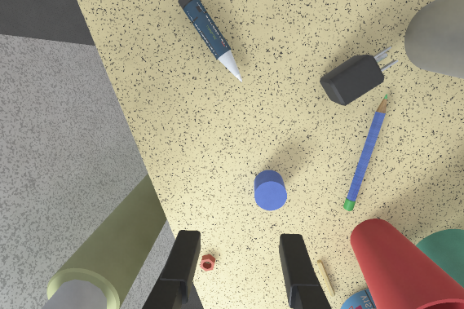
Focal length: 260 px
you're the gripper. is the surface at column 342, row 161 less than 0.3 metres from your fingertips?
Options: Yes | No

Yes

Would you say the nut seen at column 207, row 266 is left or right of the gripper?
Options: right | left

left

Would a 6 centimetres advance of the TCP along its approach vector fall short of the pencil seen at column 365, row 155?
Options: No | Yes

Yes

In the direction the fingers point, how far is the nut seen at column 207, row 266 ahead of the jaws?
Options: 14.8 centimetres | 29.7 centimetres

14.8 centimetres

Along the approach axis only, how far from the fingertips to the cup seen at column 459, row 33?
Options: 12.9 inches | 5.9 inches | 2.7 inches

2.7 inches

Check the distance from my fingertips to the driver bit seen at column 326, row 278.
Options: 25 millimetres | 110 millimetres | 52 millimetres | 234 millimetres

234 millimetres

